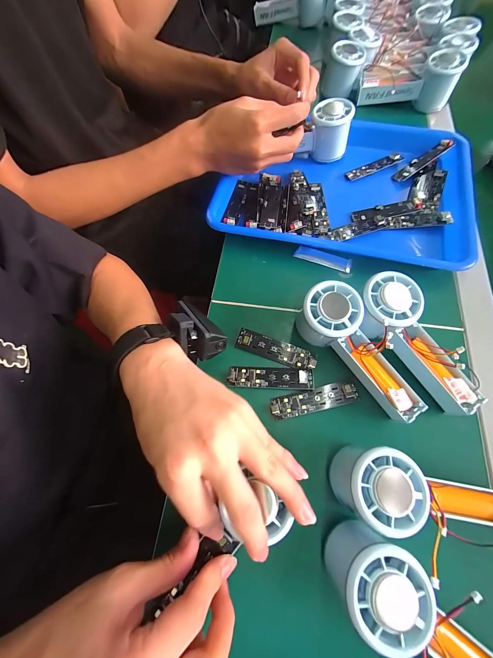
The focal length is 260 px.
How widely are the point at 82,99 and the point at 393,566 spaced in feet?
2.039

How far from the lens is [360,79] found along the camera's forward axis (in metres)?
0.422

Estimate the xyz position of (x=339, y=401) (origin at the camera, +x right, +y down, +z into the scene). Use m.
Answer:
(0.096, 0.075, 0.266)

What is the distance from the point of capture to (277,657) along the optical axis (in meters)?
0.197

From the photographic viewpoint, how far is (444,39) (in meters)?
0.417

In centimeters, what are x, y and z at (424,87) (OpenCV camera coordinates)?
(28.4, -38.6, 41.1)

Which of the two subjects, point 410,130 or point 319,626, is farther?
point 410,130

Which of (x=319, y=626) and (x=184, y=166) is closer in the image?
(x=319, y=626)

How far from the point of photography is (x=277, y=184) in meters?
0.378

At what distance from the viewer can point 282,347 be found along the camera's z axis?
29.3 centimetres

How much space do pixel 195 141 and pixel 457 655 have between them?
1.711 feet

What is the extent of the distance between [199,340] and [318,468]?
17.3 centimetres

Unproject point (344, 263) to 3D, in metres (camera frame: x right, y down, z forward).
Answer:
(0.127, -0.085, 0.332)

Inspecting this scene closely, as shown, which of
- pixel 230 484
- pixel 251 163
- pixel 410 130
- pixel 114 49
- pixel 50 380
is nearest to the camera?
pixel 230 484

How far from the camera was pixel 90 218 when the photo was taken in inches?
13.76

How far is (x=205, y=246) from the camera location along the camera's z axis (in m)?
0.434

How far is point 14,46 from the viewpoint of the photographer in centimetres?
26.8

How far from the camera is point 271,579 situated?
0.226 m

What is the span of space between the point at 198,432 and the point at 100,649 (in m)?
0.121

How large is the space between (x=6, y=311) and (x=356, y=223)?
0.397 metres

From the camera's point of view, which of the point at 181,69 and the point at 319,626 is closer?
the point at 319,626

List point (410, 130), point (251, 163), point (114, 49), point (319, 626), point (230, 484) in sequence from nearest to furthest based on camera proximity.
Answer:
point (230, 484) → point (319, 626) → point (251, 163) → point (410, 130) → point (114, 49)

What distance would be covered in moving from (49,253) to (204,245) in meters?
0.233
